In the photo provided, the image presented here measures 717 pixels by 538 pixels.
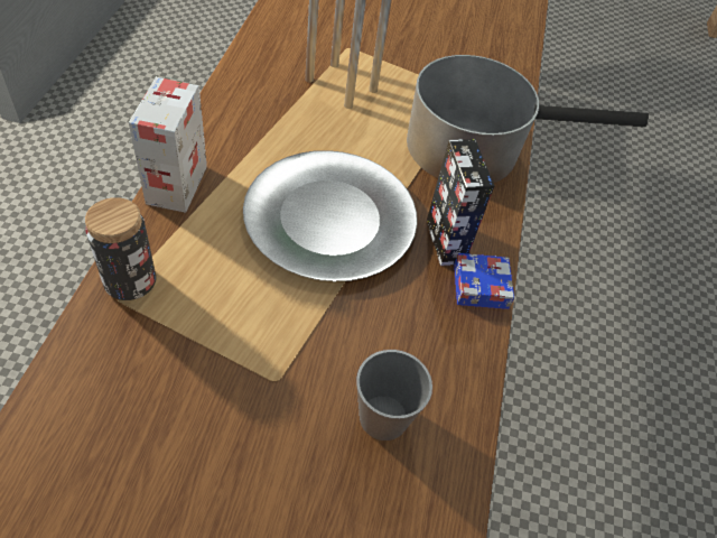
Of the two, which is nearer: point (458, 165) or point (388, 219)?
point (458, 165)

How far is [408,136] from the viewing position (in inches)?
45.39

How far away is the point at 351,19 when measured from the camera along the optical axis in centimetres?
138.0

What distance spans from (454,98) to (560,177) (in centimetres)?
137.9

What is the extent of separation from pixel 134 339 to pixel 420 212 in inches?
18.55

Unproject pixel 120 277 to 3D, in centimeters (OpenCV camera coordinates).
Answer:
(-30.5, 1.1, 86.7)

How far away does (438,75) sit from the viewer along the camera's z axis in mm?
1157

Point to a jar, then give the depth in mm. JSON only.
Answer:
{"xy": [121, 248], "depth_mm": 824}

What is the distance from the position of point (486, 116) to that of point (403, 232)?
341 mm

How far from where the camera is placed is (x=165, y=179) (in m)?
0.97

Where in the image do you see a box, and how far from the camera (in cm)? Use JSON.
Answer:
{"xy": [458, 200], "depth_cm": 91.2}

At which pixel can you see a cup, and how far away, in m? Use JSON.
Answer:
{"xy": [391, 392], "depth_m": 0.859}

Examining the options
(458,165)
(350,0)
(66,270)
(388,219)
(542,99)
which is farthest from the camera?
(542,99)

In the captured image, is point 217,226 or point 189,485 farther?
point 217,226

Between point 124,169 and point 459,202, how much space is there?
5.430 feet

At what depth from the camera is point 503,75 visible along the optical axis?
3.781ft

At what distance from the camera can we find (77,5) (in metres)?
2.50

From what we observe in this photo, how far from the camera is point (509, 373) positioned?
1.94 metres

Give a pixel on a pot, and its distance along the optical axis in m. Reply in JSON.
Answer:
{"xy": [485, 110], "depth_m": 1.217}

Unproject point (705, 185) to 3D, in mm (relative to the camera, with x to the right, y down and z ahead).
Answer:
(1296, -312, 2526)

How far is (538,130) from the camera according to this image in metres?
2.62
